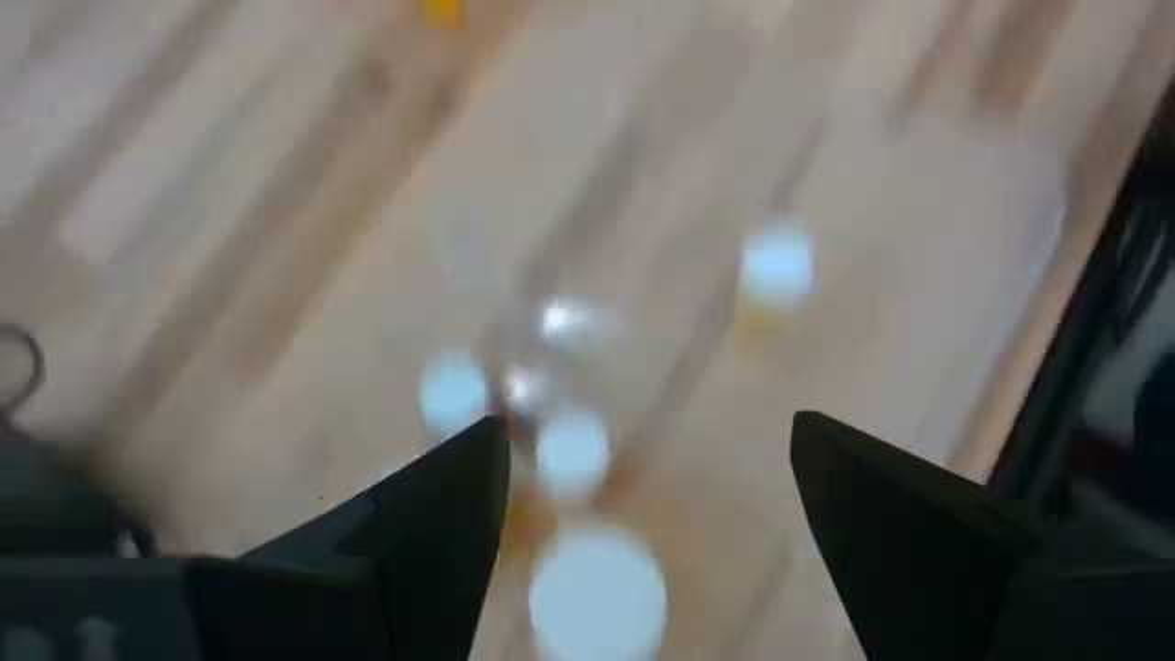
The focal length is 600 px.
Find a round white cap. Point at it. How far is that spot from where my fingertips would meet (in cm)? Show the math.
Where the fingertips would meet: pixel (647, 441), depth: about 11.0 cm
Round white cap: pixel (573, 456), depth: about 21.0 cm
Ahead = object depth - fingertip depth = 21.0 - 11.0 = 10.0 cm
Right of the fingertips: about -1.7 cm
Down from the fingertips: about 2.3 cm
Total distance = sqrt(ahead^2 + right^2 + down^2) = sqrt(10.0^2 + (-1.7)^2 + 2.3^2) = 10.4 cm
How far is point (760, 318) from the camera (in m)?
0.268
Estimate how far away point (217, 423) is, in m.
0.306
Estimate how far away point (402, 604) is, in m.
0.063
